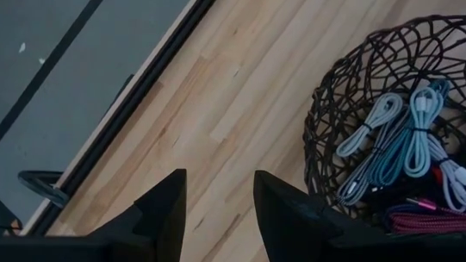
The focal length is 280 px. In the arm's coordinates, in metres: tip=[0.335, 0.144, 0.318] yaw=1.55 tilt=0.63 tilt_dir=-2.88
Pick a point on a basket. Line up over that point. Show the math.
Basket: at (413, 53)
Where the gripper would land: (250, 202)
Gap right in the image ≈ 0.244 m
Gap up in the image ≈ 0.208 m
Image right, in the arm's axes = (cos(yaw), sin(yaw)) = (cos(1.55), sin(1.55)) = (0.021, 1.000)
Image up, in the arm's axes = (-sin(yaw), cos(yaw)) = (-1.000, 0.021)
Move = gap right * image right + gap up * image up = 0.244 * (0.021, 1.000) + 0.208 * (-1.000, 0.021) = (-0.203, 0.248) m
Goal = tip + move = (0.335, 0.144) + (-0.203, 0.248) = (0.132, 0.392) m
Length of the move = sqrt((-0.203)^2 + 0.248^2) = 0.320 m
Already lined up (within 0.02 m)? 0.320 >= 0.02, so no
